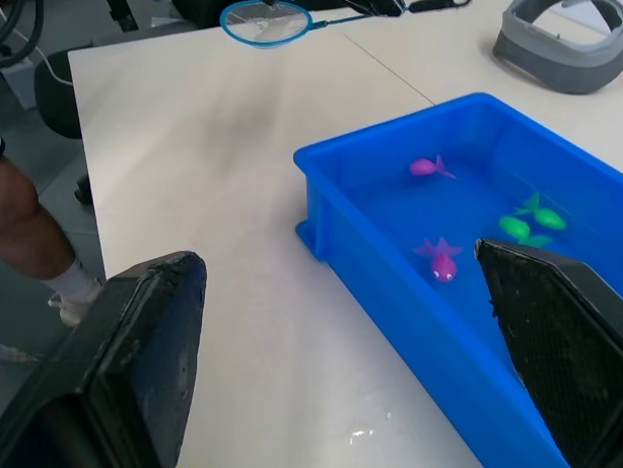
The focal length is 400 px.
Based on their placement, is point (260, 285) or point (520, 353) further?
point (260, 285)

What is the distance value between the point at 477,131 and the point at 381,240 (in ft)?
0.603

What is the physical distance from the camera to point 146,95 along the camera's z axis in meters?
0.479

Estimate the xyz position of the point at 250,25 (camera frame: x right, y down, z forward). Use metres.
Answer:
(-0.049, -0.166, 0.317)

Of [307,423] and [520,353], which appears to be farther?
[307,423]

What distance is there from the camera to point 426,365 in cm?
24.2

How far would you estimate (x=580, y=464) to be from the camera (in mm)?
65

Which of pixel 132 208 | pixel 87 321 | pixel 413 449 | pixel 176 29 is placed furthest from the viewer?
pixel 176 29

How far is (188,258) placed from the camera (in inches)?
3.53

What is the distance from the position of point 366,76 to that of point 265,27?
0.813ft

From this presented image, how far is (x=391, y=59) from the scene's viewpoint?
574 mm

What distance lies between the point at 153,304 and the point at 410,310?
0.635 feet

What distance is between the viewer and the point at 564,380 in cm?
6.8

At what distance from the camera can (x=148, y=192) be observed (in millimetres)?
365

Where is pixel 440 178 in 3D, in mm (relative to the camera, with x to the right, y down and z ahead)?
(118, -51, 365)

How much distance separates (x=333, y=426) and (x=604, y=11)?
23.34 inches

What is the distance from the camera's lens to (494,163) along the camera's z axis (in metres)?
0.356

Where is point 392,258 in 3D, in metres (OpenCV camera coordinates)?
(0.046, 0.014, 0.227)

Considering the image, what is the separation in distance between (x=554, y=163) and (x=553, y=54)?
28.0 centimetres

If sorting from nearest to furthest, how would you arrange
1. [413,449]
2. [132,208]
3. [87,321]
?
[87,321]
[413,449]
[132,208]

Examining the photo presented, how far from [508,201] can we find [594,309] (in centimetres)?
31.5

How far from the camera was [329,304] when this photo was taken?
0.951ft
